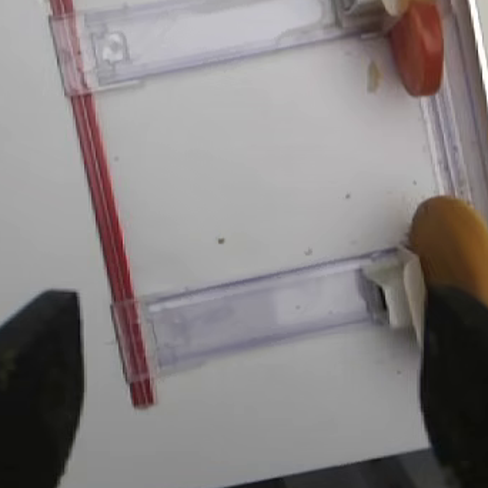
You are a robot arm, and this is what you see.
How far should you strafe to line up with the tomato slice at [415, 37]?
Right by 6.8 cm.
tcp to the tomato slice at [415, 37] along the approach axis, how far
17.9 cm.
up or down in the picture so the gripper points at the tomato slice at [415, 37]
Up.
